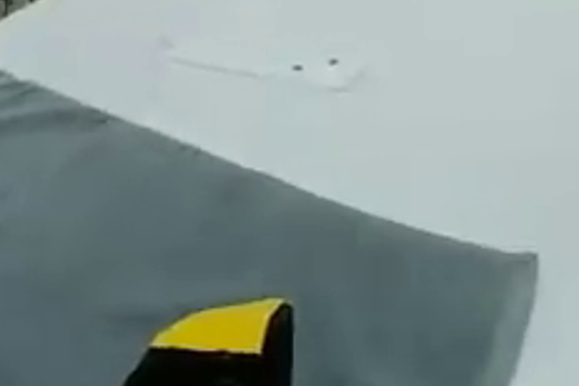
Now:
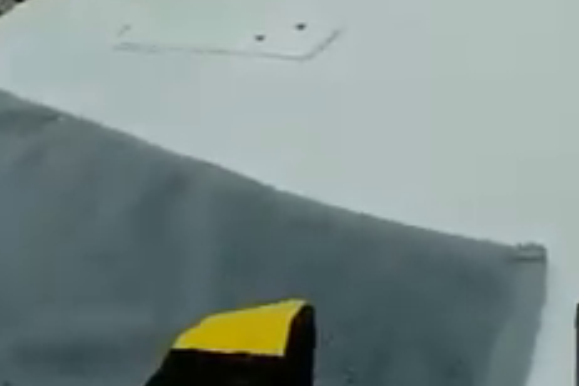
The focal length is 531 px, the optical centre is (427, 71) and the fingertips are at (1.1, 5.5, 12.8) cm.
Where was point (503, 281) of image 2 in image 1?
[499, 283]
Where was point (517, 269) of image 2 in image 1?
[512, 274]
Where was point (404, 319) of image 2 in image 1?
[413, 314]
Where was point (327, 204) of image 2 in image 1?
[357, 209]
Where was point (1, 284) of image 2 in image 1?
[64, 264]
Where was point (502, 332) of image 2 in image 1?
[496, 329]
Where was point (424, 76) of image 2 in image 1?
[438, 115]
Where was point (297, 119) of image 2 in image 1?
[331, 141]
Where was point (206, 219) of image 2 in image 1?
[254, 217]
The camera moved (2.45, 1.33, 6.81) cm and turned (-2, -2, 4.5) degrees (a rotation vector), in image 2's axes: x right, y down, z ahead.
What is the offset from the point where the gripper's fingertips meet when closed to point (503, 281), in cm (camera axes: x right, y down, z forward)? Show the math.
Match in image 1: (499, 283)
Lens distortion: too large to triangulate
Depth ≈ 18.8 cm
Right of the camera ≈ 2.9 cm
Down from the camera ≈ 7.9 cm
From the fingertips = (right, down, depth) − fingertips = (2.9, 7.9, 18.8) − (1.1, 5.5, 12.8) = (1.8, 2.4, 6.0) cm
Would closing now pinch that exact spot? no
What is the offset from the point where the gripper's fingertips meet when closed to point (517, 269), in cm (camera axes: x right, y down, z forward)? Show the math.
Match in image 1: (512, 274)
Lens distortion: too large to triangulate
Depth ≈ 19.1 cm
Right of the camera ≈ 3.4 cm
Down from the camera ≈ 7.6 cm
From the fingertips = (right, down, depth) − fingertips = (3.4, 7.6, 19.1) − (1.1, 5.5, 12.8) = (2.3, 2.1, 6.3) cm
Would closing now pinch that exact spot? no
